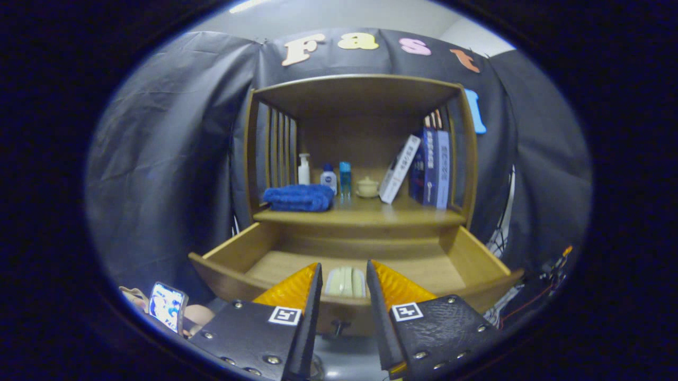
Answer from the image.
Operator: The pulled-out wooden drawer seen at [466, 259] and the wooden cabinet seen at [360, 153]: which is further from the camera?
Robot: The wooden cabinet is further.
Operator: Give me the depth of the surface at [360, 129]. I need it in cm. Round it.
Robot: Around 66 cm.
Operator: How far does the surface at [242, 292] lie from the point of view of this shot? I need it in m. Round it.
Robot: I'd say 0.19 m.
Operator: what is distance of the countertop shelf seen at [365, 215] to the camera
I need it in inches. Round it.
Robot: Looks like 16 in.
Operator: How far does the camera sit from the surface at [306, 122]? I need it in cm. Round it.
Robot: The surface at [306, 122] sits about 68 cm away.
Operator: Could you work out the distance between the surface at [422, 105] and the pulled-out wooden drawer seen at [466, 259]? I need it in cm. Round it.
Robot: roughly 54 cm
